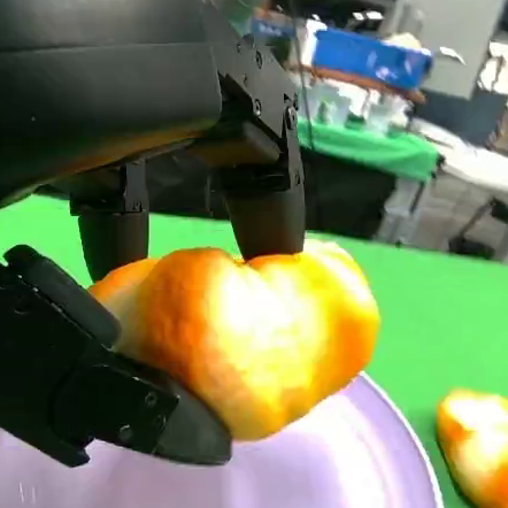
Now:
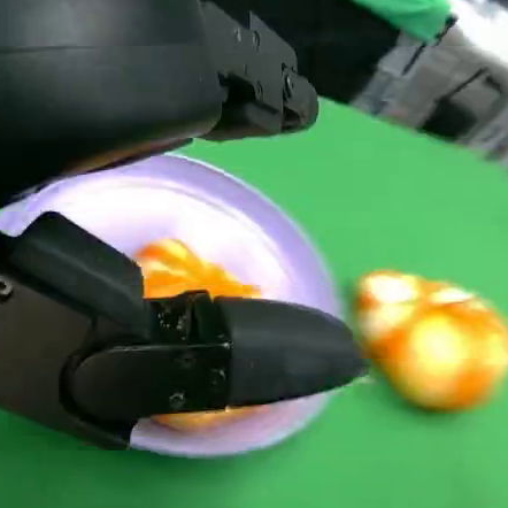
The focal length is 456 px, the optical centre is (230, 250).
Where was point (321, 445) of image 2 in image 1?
out of view
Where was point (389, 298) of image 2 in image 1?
[480, 423]
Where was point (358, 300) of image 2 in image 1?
[442, 433]
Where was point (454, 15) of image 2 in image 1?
[442, 155]
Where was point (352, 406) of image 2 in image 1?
out of view
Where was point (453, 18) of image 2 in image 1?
[441, 158]
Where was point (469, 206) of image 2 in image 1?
out of view
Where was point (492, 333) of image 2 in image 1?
out of view
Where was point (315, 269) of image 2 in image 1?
[377, 402]
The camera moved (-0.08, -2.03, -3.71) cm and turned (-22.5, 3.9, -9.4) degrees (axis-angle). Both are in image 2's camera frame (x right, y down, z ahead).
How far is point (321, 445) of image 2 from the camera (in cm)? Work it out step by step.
Match in image 1: out of view, so can't triangulate
Depth ≈ 23.9 cm
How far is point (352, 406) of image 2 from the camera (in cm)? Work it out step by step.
Match in image 1: out of view, so can't triangulate
Depth ≈ 26.4 cm
